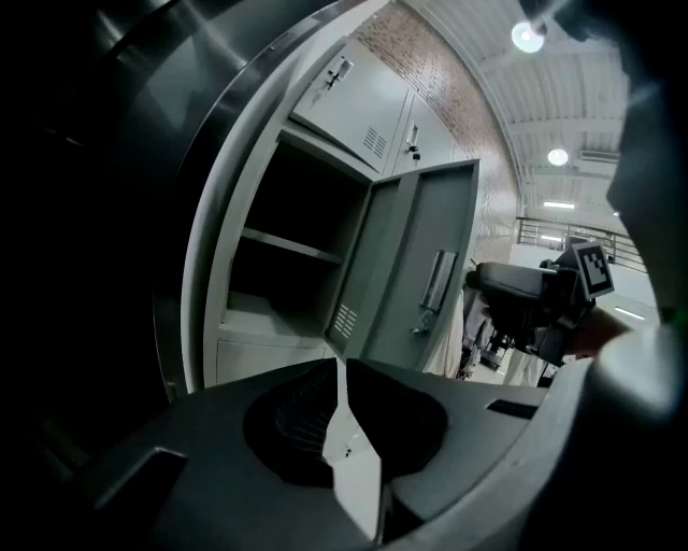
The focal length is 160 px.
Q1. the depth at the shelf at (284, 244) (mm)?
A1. 303

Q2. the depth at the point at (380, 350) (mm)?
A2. 249

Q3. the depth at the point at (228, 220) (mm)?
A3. 244

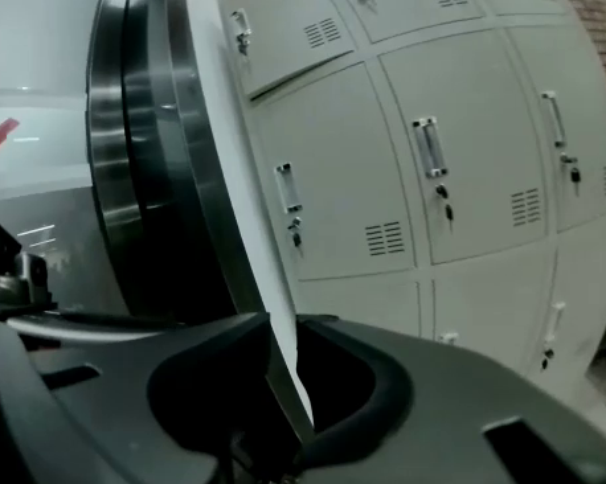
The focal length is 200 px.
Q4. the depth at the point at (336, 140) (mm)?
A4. 357

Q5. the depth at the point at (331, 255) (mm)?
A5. 445

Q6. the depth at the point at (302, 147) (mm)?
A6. 380

